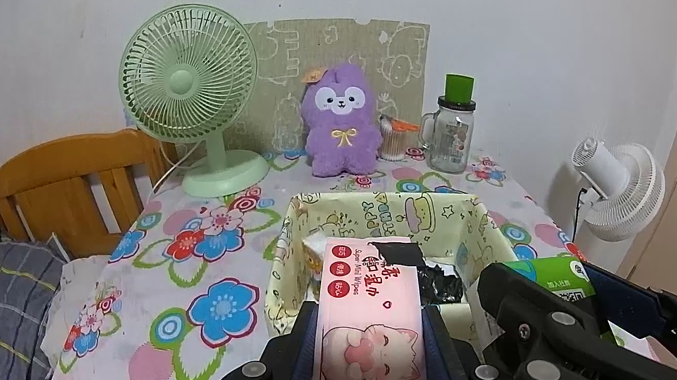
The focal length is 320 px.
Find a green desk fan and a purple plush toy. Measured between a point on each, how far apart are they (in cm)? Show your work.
Green desk fan: pixel (188, 66), depth ≈ 33.4 cm
Purple plush toy: pixel (337, 106), depth ≈ 53.2 cm
Gap across the image ≈ 18.6 cm
Depth gap = 53.2 - 33.4 = 19.8 cm
Total distance = √(gap across the image² + depth gap²) = √(18.6² + 19.8²) = 27.2 cm
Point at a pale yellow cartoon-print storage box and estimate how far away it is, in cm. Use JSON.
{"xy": [454, 228], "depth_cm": 34.0}
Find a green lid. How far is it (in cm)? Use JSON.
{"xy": [459, 85], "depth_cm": 50.4}
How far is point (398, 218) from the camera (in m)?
0.329
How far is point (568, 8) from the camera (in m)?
0.523
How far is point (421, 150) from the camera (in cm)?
68.1
